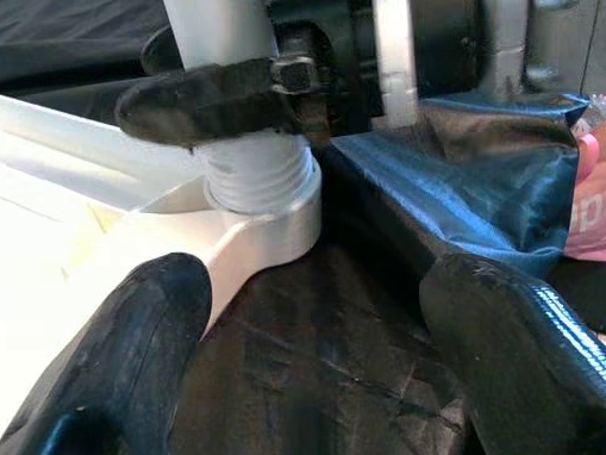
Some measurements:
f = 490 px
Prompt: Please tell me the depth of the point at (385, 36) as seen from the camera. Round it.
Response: 13cm.

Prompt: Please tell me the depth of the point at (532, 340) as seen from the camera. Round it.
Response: 7cm.

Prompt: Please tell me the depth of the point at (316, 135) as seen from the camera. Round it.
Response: 15cm.

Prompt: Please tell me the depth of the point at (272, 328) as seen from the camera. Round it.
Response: 18cm.

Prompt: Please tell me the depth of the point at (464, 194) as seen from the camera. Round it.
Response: 21cm.

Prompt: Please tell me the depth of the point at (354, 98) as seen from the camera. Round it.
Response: 15cm.

